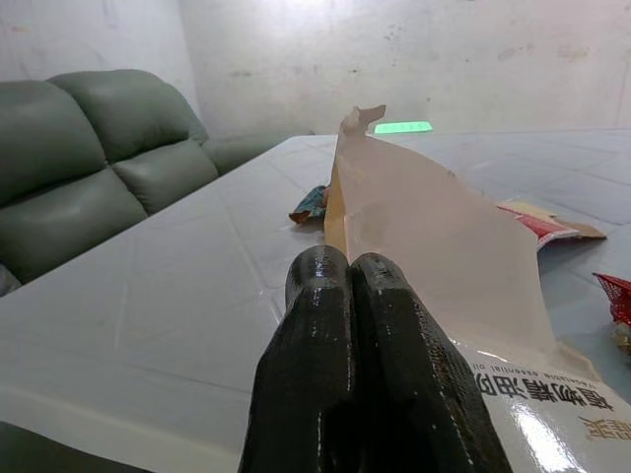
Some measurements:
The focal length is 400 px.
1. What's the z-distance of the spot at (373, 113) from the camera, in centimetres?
16.1 cm.
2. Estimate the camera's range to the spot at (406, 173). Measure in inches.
6.5 in.
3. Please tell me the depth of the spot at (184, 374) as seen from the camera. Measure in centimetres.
24.2 cm.
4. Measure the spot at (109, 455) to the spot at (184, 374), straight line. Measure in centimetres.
5.6 cm.
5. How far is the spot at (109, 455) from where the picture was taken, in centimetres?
22.3 cm.
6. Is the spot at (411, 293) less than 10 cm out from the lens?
Yes.
